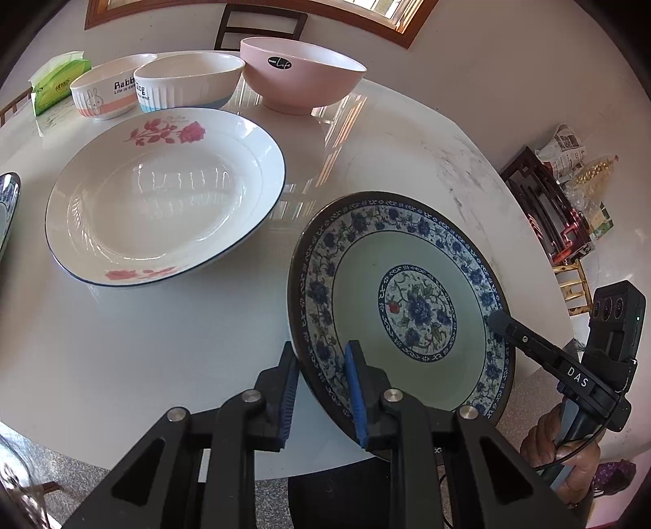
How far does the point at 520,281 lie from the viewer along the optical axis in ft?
0.904

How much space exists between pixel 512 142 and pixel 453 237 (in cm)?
208.5

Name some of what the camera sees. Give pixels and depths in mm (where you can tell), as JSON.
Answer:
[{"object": "dark chair", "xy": [260, 24]}, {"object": "Rabbit bowl", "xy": [106, 94]}, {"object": "pink bowl", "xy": [301, 77], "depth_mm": 205}, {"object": "white rose plate", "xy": [162, 195], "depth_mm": 149}, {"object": "green tissue pack", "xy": [56, 81]}, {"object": "Dog bowl", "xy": [187, 85]}]

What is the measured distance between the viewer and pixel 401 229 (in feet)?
0.635

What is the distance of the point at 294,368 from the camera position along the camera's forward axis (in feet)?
0.332

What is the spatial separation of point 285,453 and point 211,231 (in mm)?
139

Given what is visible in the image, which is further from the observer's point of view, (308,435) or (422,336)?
(422,336)

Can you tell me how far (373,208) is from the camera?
18.1cm

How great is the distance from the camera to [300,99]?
0.245 meters

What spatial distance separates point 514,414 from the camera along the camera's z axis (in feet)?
0.556

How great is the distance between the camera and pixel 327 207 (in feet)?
0.511

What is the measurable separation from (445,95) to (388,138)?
4.190 feet

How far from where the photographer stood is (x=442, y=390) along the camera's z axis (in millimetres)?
147

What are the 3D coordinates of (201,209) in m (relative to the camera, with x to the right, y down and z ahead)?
(-0.083, -0.050, 0.154)

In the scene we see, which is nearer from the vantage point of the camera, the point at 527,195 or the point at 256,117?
the point at 256,117

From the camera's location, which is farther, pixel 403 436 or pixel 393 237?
pixel 393 237

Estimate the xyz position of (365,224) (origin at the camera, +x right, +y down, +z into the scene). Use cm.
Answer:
(3.2, -4.2, 17.7)

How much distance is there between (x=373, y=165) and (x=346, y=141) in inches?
1.83
